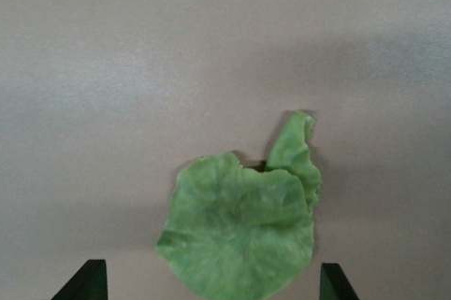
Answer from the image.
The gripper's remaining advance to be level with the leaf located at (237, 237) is 0.086 metres.
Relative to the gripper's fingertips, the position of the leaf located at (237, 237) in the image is higher.
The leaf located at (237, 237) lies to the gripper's right.
